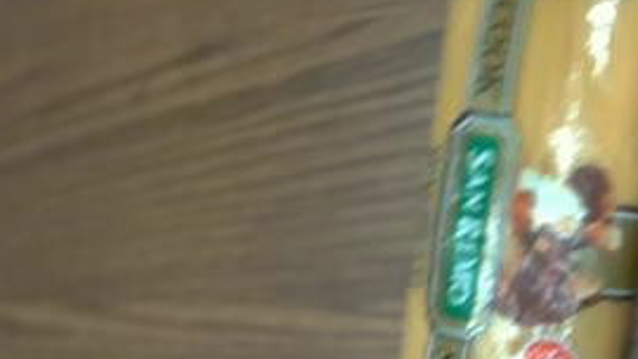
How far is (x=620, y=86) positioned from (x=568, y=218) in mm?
48

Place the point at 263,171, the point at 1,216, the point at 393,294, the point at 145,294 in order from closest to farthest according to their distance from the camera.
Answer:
the point at 393,294, the point at 263,171, the point at 145,294, the point at 1,216

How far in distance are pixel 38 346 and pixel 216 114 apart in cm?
15.7

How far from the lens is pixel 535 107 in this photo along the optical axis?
260 mm

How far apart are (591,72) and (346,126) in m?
0.11

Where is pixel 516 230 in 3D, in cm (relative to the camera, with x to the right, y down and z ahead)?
(6.9, 1.8, 26.1)

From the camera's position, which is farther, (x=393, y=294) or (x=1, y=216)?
(x=1, y=216)

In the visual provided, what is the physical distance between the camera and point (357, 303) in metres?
0.33

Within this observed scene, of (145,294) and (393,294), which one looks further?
(145,294)

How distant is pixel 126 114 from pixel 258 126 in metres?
0.07

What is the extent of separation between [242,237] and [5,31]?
0.567 ft

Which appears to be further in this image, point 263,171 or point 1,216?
point 1,216

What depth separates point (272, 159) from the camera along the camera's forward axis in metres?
0.35

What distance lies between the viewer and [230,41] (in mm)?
357

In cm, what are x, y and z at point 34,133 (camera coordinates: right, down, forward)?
(-14.1, -2.3, 41.0)

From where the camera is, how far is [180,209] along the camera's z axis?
1.212 feet

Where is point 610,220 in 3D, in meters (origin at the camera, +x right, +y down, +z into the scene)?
(0.099, 0.014, 0.248)

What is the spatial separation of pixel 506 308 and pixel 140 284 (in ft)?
0.63

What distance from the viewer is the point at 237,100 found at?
1.166ft

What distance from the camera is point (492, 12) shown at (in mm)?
273

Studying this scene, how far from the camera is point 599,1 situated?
0.817 feet

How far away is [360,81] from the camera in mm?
328

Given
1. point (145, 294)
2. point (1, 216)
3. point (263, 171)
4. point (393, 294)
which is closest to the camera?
point (393, 294)
